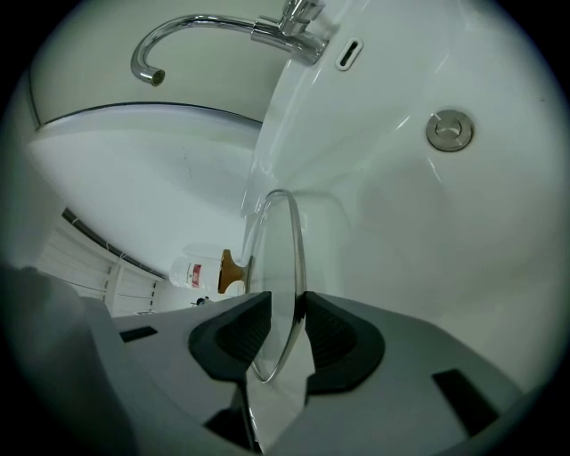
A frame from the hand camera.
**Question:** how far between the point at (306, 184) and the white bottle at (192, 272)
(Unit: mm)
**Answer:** Close to 1140 mm.

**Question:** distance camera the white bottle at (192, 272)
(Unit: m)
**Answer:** Maybe 0.929 m.

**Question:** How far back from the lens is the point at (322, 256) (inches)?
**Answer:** Somewhere near 9.8 in.

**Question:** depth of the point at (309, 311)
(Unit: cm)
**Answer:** Its depth is about 9.7 cm.

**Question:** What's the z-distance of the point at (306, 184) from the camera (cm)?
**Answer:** I'd say 25.8 cm.

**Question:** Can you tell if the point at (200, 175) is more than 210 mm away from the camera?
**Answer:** Yep

